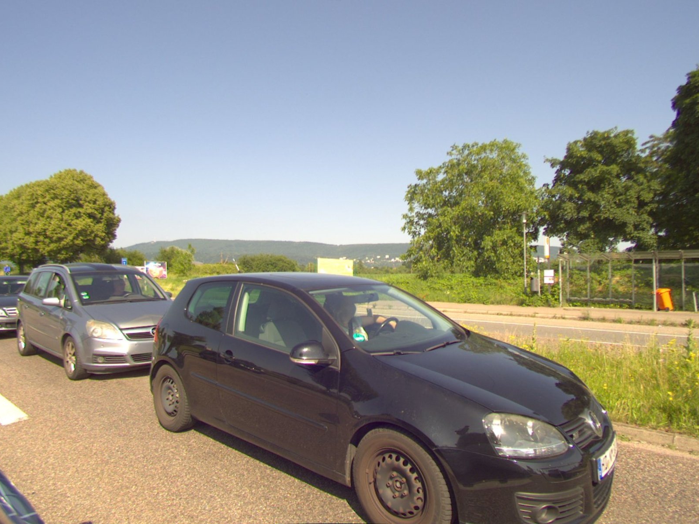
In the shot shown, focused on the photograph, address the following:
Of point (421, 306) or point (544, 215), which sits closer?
point (421, 306)

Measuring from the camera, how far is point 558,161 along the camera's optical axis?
28429 mm

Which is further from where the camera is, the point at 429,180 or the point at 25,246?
the point at 25,246

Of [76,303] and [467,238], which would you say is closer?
[76,303]

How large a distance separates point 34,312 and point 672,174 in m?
32.6

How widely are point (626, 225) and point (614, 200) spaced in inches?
67.1

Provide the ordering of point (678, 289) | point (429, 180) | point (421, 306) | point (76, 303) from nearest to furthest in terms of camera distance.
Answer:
point (421, 306) < point (76, 303) < point (678, 289) < point (429, 180)

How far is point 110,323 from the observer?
19.1ft

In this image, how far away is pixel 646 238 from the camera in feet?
83.3

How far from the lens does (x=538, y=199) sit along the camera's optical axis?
2841cm

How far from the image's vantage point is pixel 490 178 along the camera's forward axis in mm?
27712

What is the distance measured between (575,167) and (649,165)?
22.7ft

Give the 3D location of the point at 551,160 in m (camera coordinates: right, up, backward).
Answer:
(13.04, 6.35, -28.48)

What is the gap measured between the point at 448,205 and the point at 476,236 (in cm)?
287

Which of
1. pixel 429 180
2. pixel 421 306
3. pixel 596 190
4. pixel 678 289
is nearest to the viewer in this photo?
pixel 421 306

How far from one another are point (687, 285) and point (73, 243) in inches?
2656

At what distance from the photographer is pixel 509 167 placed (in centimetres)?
2783

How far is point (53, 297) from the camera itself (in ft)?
21.0

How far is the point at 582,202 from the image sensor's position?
2761 cm

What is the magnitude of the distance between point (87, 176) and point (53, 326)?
7238cm

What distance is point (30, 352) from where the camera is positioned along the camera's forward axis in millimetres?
7735

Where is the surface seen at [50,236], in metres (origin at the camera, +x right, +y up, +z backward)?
(-40.01, 3.41, -57.50)

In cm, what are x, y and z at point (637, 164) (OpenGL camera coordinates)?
(1685, 556, -2589)
